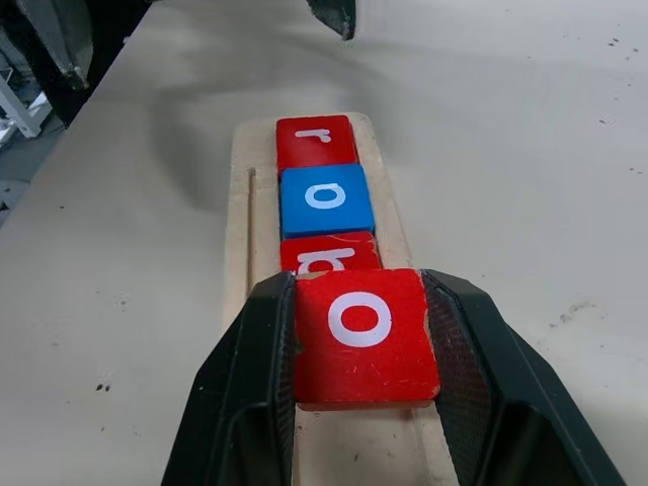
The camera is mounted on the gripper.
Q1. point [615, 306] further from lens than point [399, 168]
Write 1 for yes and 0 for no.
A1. 0

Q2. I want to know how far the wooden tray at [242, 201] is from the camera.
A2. 14 centimetres

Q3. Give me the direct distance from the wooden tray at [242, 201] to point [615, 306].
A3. 13 centimetres

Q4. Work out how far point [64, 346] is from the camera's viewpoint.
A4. 12 centimetres

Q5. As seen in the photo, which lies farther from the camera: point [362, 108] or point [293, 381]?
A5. point [362, 108]

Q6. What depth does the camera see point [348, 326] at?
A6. 9 centimetres

